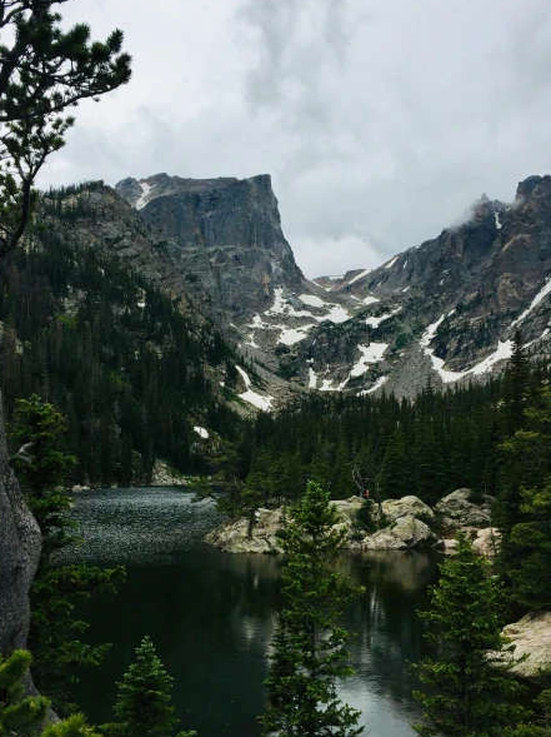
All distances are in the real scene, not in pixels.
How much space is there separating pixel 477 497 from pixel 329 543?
62142 mm

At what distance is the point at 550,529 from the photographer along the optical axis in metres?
32.5

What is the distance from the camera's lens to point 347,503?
70.1 metres

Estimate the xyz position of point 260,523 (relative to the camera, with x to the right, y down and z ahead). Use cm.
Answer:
(-181, 1908, 6443)

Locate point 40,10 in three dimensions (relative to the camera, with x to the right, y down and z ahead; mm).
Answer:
(-2960, -4491, 6976)

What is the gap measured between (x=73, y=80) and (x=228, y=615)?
35469 mm

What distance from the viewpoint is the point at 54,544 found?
13.4 m

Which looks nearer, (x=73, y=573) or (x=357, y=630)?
(x=73, y=573)

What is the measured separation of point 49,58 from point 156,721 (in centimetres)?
1343

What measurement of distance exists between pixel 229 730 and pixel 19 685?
2037 cm

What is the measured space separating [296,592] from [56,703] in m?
7.50

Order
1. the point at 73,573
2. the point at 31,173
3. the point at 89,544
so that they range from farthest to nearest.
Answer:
1. the point at 89,544
2. the point at 73,573
3. the point at 31,173

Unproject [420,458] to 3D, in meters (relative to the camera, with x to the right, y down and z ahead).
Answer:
(21.11, 13.20, 76.84)

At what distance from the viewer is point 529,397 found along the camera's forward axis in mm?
51666

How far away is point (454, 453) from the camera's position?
7630 cm

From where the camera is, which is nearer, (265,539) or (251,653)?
(251,653)

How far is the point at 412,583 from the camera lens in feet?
148

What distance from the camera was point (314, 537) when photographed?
14934 mm

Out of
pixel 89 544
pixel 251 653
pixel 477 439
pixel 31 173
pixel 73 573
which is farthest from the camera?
pixel 477 439

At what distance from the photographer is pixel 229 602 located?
38.9 meters

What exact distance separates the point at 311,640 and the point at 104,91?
1275 centimetres

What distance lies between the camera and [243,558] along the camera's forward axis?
54.1 metres

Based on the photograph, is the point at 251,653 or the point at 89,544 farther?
the point at 89,544
